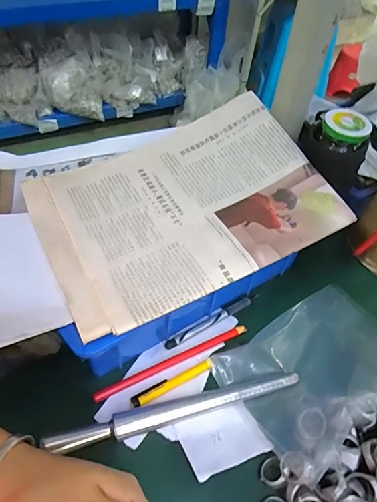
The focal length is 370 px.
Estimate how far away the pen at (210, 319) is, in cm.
40.9
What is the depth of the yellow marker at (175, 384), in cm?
36.1
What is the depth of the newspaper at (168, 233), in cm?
36.6
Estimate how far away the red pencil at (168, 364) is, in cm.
37.5
